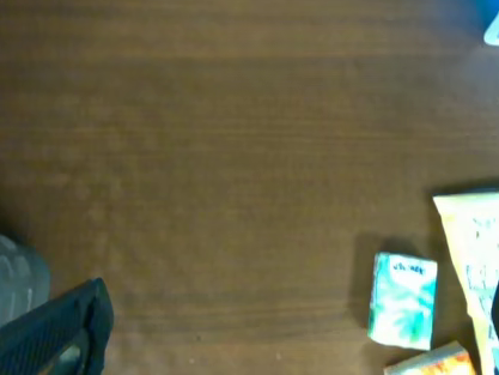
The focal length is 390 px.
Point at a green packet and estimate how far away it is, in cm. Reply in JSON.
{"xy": [401, 320], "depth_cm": 33.7}
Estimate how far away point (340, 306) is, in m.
0.365
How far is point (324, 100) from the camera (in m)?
0.401
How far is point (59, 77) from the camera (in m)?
0.400
